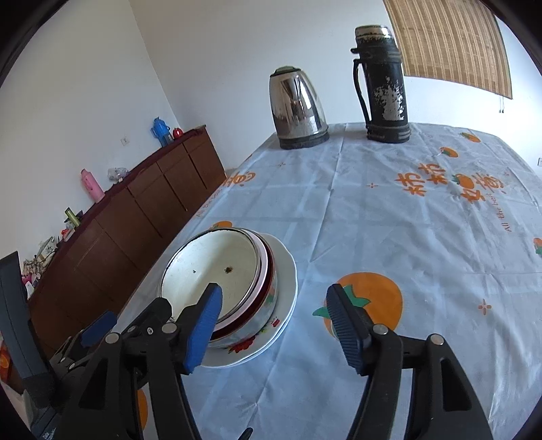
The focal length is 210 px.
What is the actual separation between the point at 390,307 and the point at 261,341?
0.447 feet

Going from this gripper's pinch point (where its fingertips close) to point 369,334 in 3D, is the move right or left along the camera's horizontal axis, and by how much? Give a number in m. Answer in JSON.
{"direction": "right", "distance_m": 0.038}

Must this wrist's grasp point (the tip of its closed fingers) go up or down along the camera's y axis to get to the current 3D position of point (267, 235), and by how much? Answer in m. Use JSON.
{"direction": "up", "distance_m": 0.034}

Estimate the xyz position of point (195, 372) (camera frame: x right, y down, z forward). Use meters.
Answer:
(-0.089, 0.161, 0.188)

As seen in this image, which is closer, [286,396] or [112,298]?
[286,396]

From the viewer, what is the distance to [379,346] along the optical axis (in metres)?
0.06

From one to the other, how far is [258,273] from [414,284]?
0.18 m

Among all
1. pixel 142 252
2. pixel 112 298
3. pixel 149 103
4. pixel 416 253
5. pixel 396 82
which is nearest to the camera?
pixel 416 253

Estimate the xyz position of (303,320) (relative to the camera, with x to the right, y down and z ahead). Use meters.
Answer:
(0.032, 0.094, 0.209)

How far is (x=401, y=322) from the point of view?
16.8 centimetres

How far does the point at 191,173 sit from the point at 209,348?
7.341 ft

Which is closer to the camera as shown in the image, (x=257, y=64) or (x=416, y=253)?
(x=416, y=253)

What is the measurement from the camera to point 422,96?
1.08 m

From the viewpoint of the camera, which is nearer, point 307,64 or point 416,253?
point 416,253

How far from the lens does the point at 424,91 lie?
1.04m

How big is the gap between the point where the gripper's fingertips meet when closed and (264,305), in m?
0.04

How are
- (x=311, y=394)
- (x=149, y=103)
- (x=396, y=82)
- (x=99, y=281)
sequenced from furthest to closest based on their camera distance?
1. (x=149, y=103)
2. (x=99, y=281)
3. (x=396, y=82)
4. (x=311, y=394)

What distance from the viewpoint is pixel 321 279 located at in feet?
0.79

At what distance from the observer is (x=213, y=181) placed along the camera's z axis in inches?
95.62

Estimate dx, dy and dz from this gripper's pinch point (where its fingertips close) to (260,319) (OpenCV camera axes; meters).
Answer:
(-0.011, 0.035, 0.032)

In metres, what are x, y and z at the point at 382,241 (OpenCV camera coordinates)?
(0.146, 0.011, 0.250)

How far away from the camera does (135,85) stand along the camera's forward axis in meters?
1.55

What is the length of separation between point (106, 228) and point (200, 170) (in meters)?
1.25

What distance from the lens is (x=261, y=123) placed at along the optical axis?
6.290 feet

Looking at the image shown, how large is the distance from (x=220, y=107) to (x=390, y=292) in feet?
7.70

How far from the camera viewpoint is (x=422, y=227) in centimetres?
24.1

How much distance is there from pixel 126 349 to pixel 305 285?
0.668 feet
